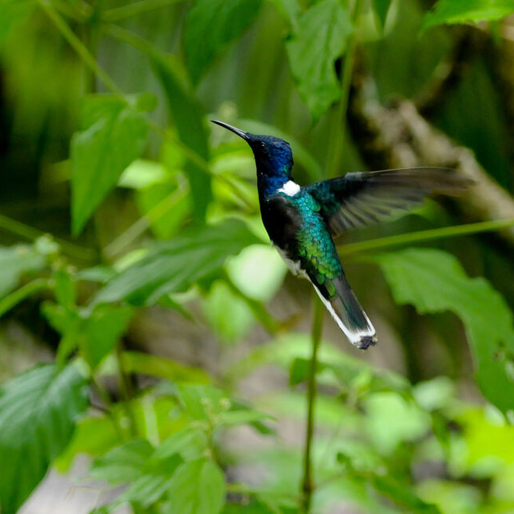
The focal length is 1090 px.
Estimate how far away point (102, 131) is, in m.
0.490
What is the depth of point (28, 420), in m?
0.505
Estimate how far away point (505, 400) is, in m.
0.487
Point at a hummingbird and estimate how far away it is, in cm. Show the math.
Pixel: (333, 217)
Edges: (214, 122), (458, 193)
Span in the image = sqrt((458 - 214)^2 + (193 - 122)^2) = 254 px
True span: about 10.3 cm
Distance from the camera = focal length * true span / span in the image = 1090 * 10.3 / 254 = 44.2 cm
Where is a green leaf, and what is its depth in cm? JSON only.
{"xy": [474, 313], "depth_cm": 48.9}
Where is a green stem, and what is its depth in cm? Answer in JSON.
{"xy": [434, 234], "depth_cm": 49.2}
